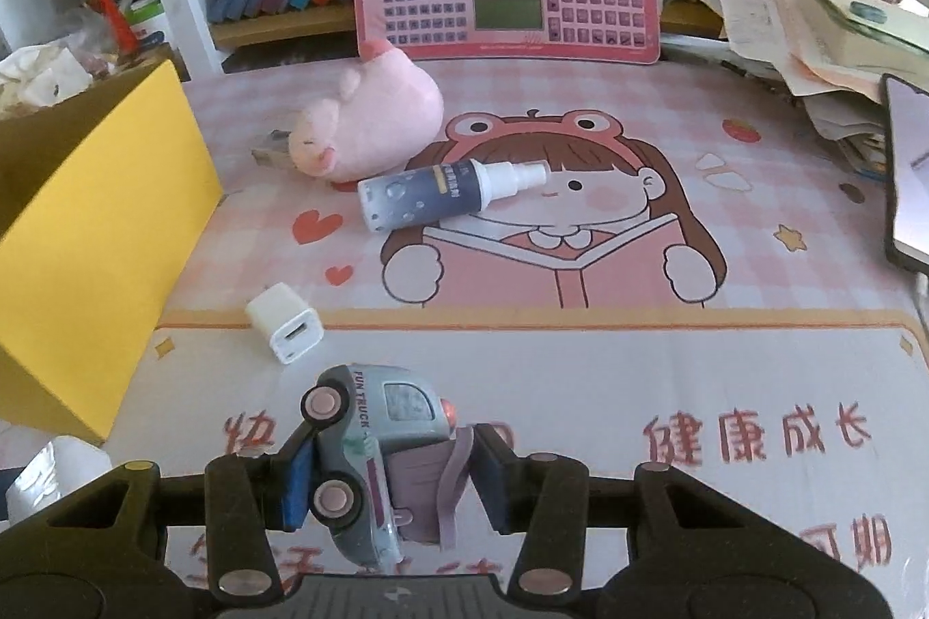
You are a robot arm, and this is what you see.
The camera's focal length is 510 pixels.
Suppose someone insists the pink plush pig is not farther from the camera than the grey toy truck. Are they right or wrong? -> wrong
Suppose a depth-based mist overlay is applied to the picture. Which of the grey toy truck or the spray bottle seen at [446, 192] would be hidden less by the mist? -> the grey toy truck
If the photo were rotated 90 degrees clockwise, which would be further right: the spray bottle seen at [446, 192] or the grey toy truck? -> the spray bottle
Viewing this photo on a small screen that starts at the top and scrolls down, which of the spray bottle seen at [446, 192] or the grey toy truck comes into view last? -> the grey toy truck
